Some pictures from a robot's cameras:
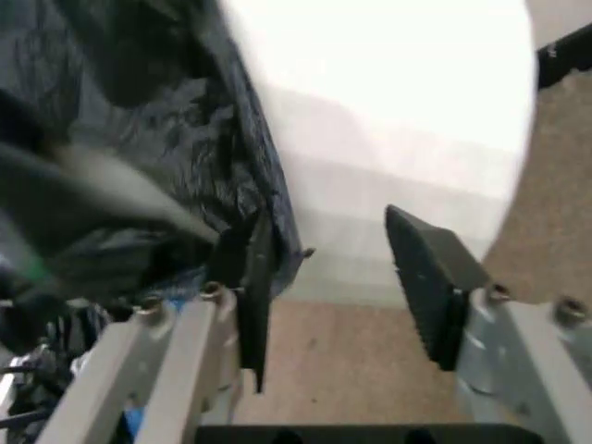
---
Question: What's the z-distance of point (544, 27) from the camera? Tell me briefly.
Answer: 39.7 centimetres, roughly.

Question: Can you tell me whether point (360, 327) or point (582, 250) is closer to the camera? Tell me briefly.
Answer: Point (582, 250), I think.

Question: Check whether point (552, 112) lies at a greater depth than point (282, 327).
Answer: no

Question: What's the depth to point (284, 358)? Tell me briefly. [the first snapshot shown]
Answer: Estimated at 62.6 centimetres.

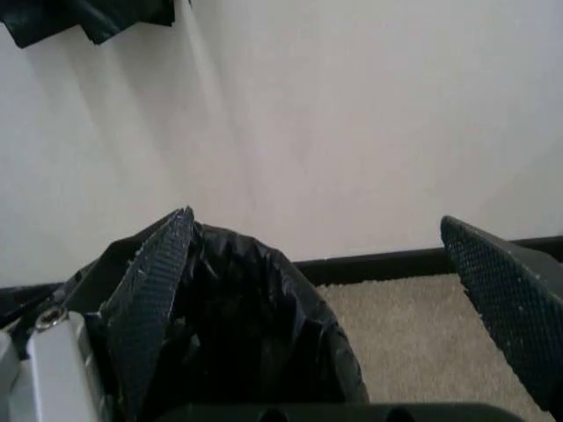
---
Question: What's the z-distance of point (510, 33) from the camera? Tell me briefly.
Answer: Close to 38.1 centimetres.

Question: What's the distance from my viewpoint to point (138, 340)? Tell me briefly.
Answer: It's roughly 7.7 centimetres from the lens.

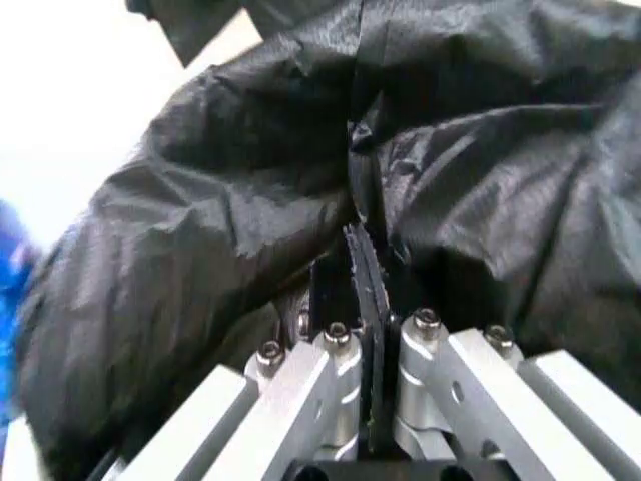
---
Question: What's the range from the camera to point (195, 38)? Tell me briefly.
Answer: Somewhere near 27.7 centimetres.

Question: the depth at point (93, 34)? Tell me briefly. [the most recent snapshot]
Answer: Depth: 33.9 centimetres.

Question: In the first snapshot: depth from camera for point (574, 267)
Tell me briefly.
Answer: The camera is 34.9 centimetres from point (574, 267).

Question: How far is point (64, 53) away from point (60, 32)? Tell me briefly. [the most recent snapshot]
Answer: I'd say 1.7 centimetres.

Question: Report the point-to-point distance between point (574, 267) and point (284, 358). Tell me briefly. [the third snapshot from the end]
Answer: My estimate is 48.0 centimetres.

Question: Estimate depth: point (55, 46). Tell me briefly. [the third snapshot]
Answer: Depth: 34.9 centimetres.

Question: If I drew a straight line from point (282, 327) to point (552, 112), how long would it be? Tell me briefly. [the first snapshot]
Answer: About 55.3 centimetres.

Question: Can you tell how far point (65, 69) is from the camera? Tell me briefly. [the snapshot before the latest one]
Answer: It's 38.6 centimetres away.

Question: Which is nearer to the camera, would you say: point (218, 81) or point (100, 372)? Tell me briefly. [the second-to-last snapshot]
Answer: Point (100, 372) is the nearer one.

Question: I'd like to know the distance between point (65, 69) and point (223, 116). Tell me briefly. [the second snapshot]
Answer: It comes to 21.7 centimetres.

